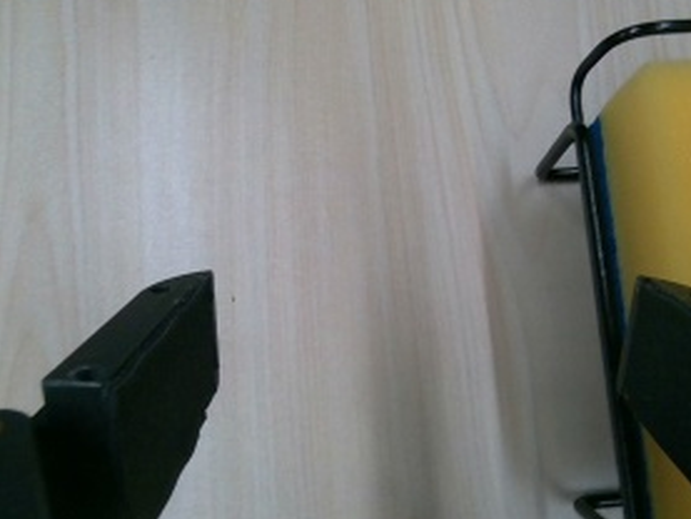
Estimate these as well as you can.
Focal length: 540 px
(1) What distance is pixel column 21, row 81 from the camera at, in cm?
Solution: The distance from the camera to pixel column 21, row 81 is 19.7 cm.
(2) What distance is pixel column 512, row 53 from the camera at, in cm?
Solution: The distance from the camera to pixel column 512, row 53 is 19.2 cm.
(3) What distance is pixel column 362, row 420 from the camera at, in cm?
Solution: The distance from the camera to pixel column 362, row 420 is 17.4 cm.
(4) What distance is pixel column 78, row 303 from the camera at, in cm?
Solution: The distance from the camera to pixel column 78, row 303 is 18.3 cm.
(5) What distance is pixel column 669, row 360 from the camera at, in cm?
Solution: The distance from the camera to pixel column 669, row 360 is 7.3 cm.
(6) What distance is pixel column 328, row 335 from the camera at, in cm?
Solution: The distance from the camera to pixel column 328, row 335 is 17.9 cm.
